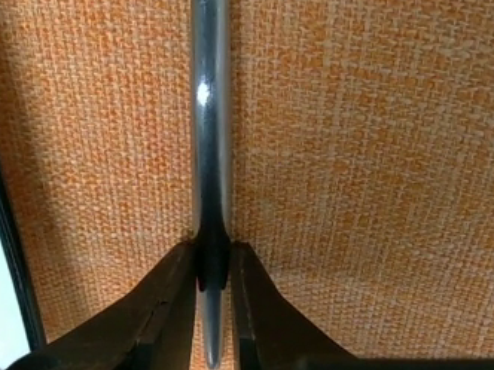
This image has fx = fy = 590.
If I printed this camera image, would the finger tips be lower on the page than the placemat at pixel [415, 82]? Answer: Yes.
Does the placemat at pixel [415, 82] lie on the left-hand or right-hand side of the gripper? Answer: right
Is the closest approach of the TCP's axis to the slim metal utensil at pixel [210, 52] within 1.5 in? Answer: No.
